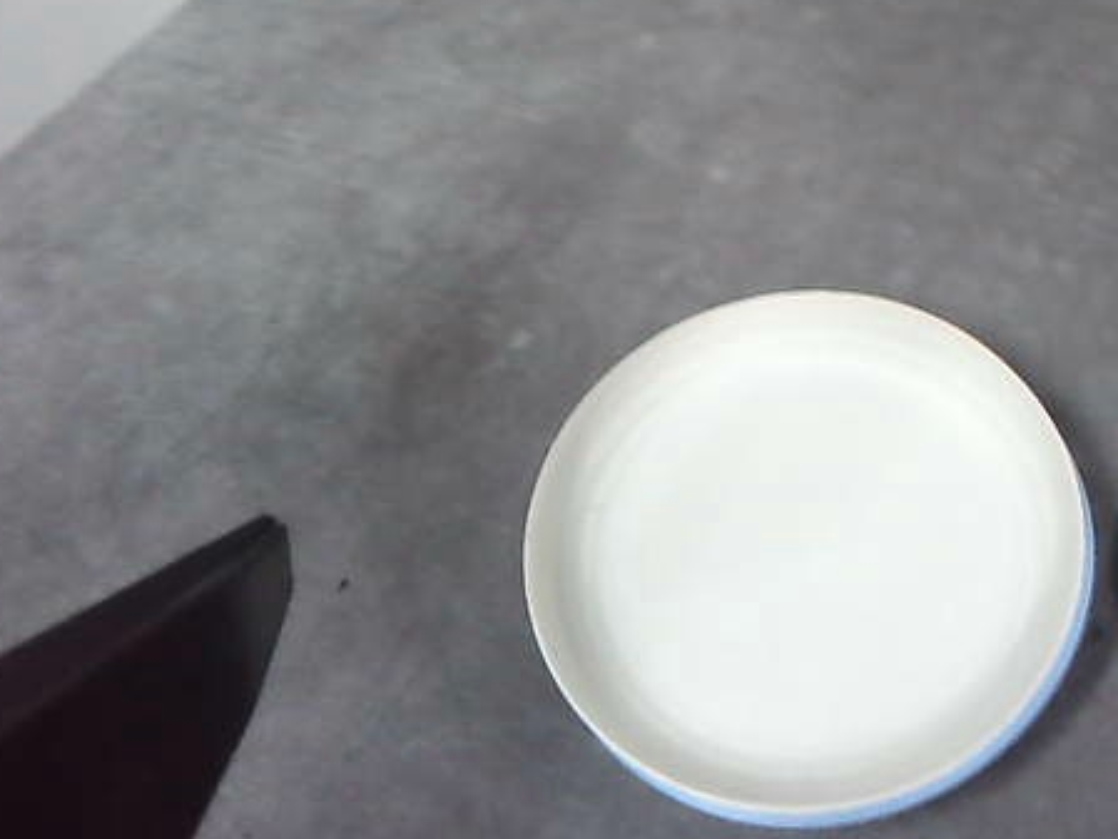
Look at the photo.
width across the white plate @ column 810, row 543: 8.0 inches
